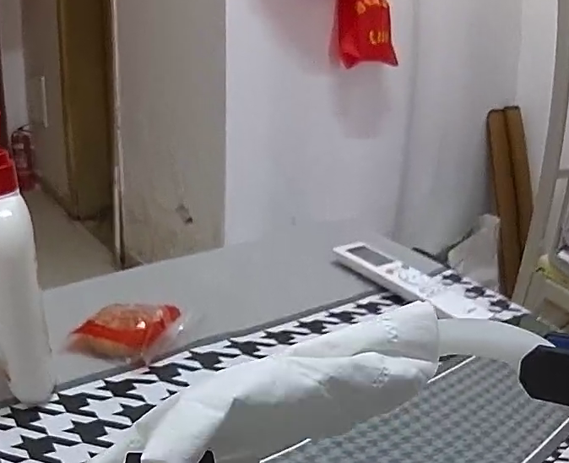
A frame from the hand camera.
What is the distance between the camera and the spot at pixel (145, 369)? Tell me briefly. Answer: I'd estimate 36.7 cm.
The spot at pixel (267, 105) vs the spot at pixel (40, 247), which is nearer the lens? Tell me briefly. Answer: It looks like the spot at pixel (267, 105) is nearer.
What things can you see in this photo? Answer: There is a crumpled white tissue, a white remote control, a packaged snack, a white bottle with a red cap, a red bag on the wall and a fire extinguisher in the background.
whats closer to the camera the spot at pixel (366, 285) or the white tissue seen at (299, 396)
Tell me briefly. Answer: Closer: the white tissue seen at (299, 396)
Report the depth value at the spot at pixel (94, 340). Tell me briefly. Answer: That's 37.5 cm.
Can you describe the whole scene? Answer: A gripper is holding a crumpled white sheet over a table with a gray surface and a black-and-white houndstooth pattern. A few everyday items sit on the table, including a snack packet and a remote control. Behind it are a white wall with a red bag hanging on it and an opening to a hallway on the left.
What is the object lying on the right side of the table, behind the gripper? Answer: A white remote control
